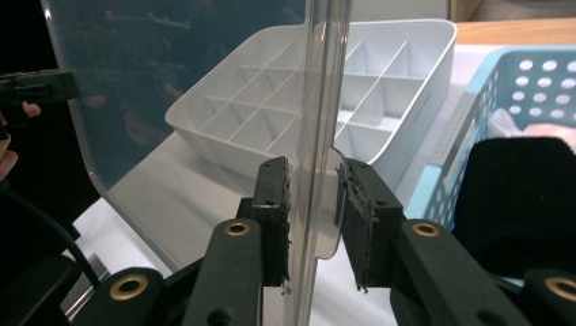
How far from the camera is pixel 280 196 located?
0.261 feet

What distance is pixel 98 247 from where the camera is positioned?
0.381m

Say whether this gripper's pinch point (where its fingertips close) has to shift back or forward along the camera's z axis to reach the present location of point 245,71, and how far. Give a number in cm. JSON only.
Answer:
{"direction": "forward", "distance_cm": 4.3}

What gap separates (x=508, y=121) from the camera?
10.16 inches

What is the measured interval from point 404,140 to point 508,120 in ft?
0.314

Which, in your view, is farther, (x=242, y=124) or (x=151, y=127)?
(x=151, y=127)

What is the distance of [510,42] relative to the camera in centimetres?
40.0

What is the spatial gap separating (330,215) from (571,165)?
0.207 m

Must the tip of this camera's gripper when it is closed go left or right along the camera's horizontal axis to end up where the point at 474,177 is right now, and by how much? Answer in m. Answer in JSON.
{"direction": "right", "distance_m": 0.122}

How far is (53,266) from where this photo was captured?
0.372 meters

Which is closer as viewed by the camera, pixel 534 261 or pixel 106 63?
pixel 534 261

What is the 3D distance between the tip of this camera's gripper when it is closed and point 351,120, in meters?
0.201

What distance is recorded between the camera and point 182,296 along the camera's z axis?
0.212 ft

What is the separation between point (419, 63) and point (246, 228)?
1.218 ft

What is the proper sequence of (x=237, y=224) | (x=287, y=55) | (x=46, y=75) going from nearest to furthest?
(x=237, y=224) → (x=287, y=55) → (x=46, y=75)

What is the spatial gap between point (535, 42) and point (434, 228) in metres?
0.463

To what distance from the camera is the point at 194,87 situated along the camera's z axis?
18.1 cm

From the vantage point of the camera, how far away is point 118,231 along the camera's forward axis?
1.277ft

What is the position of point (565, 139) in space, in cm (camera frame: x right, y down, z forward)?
(23.6, -2.1, 24.8)

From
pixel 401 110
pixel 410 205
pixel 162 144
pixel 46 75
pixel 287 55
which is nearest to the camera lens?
pixel 287 55

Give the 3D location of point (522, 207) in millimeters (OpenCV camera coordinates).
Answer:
(157, 29, 195)

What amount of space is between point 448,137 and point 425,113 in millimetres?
92

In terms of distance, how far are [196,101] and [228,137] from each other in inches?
1.33

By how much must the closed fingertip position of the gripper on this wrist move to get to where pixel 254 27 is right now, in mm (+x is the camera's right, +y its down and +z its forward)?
(-24, -72, 25)

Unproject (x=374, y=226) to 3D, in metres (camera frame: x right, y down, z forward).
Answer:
(0.022, 0.016, 0.075)

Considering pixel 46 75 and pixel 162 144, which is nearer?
pixel 162 144

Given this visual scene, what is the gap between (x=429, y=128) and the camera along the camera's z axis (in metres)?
0.325
